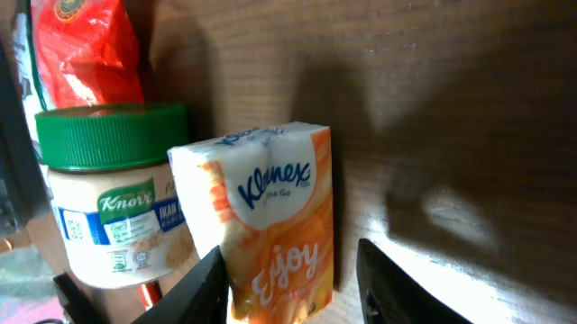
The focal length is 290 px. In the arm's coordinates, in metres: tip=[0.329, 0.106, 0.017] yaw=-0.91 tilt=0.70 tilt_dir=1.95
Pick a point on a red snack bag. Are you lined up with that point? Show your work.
Red snack bag: at (87, 41)
Spot straight below the gripper: (285, 267)
Error right in the image ≈ -0.128 m
Error up in the image ≈ 0.080 m
Image right, in the arm's axes = (cos(yaw), sin(yaw)) = (cos(-0.91), sin(-0.91)) = (0.614, -0.790)
Image up, in the arm's axes = (-sin(yaw), cos(yaw)) = (0.790, 0.614)
Move = error right × image right + error up × image up = -0.128 × (0.614, -0.790) + 0.080 × (0.790, 0.614) = (-0.015, 0.150) m
Goal = tip + move = (0.329, 0.106) + (-0.015, 0.150) = (0.314, 0.256) m
Distance to move = √((-0.015)² + 0.150²) = 0.151 m
Lined up (within 0.02 m)? 0.151 ≥ 0.02, so no
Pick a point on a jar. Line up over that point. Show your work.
Jar: at (121, 223)
Spot straight below the gripper: (285, 267)
Error right in the image ≈ -0.075 m
Error up in the image ≈ -0.001 m
Image right, in the arm's axes = (cos(yaw), sin(yaw)) = (cos(-0.91), sin(-0.91)) = (0.614, -0.790)
Image up, in the arm's axes = (-sin(yaw), cos(yaw)) = (0.790, 0.614)
Move = error right × image right + error up × image up = -0.075 × (0.614, -0.790) + (-0.001) × (0.790, 0.614) = (-0.047, 0.059) m
Goal = tip + move = (0.329, 0.106) + (-0.047, 0.059) = (0.282, 0.165) m
Distance to move = √((-0.047)² + 0.059²) = 0.075 m
Lined up already (within 0.02 m)? 0.075 ≥ 0.02, so no
